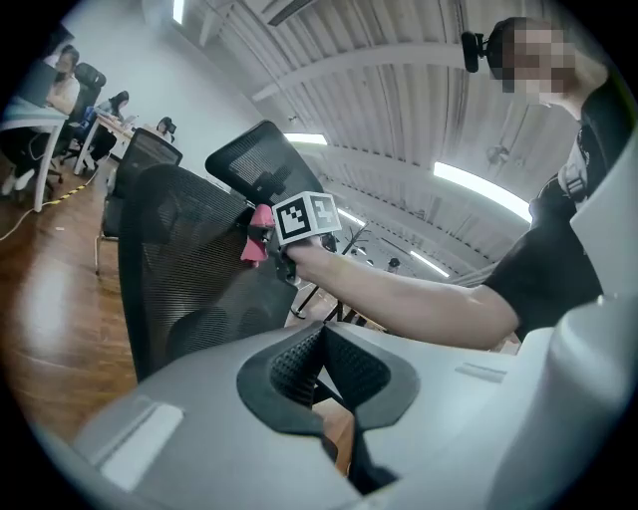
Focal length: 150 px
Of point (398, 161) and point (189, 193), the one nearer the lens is point (189, 193).
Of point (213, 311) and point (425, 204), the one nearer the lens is point (213, 311).
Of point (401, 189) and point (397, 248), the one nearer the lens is point (401, 189).
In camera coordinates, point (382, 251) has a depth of 14.4 feet.
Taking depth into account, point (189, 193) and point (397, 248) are 15.6 feet apart.
